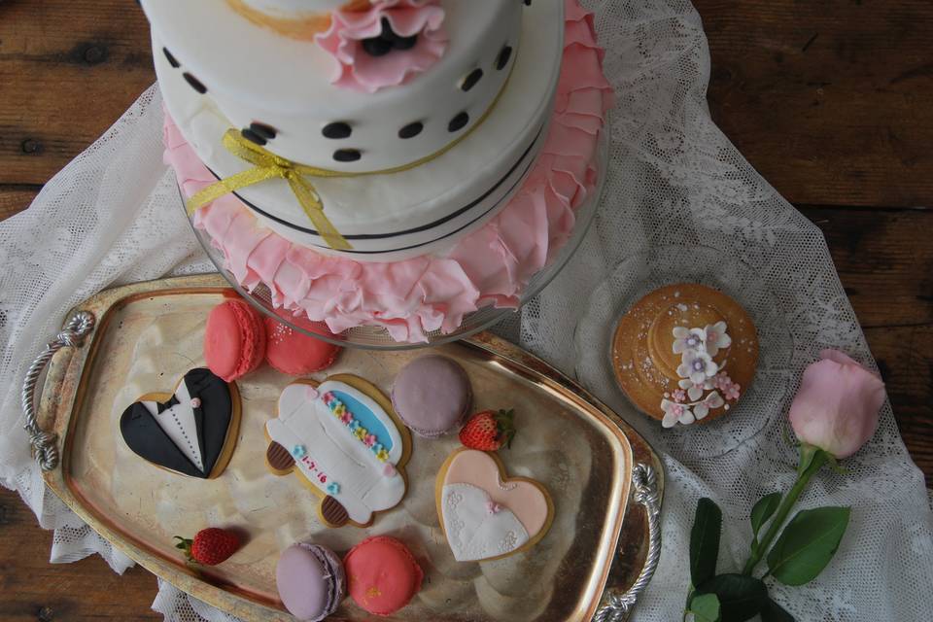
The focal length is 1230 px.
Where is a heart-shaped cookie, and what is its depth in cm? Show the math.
Location: (186, 426)
Endpoints: (123, 440), (239, 412)
Span in the image = √((239 - 123)² + (440 - 412)²) = 119 px
True span ≈ 6.8 cm
Depth = focal length · true span / span in the image = 1230 · 6.8 / 119 = 70.3 cm
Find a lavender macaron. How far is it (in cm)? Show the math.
Location: (431, 396)
Endpoints: (427, 437), (436, 355)
Span in the image = √((436 - 427)² + (437 - 355)²) = 82 px
True span ≈ 4.7 cm
Depth = focal length · true span / span in the image = 1230 · 4.7 / 82 = 70.5 cm
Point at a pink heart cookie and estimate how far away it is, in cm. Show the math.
Location: (489, 507)
Endpoints: (437, 475), (539, 539)
Span in the image = √((539 - 437)² + (539 - 475)²) = 120 px
True span ≈ 6.7 cm
Depth = focal length · true span / span in the image = 1230 · 6.7 / 120 = 68.7 cm
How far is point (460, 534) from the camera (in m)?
0.69
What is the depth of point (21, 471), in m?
0.74
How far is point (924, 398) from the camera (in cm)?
74.2
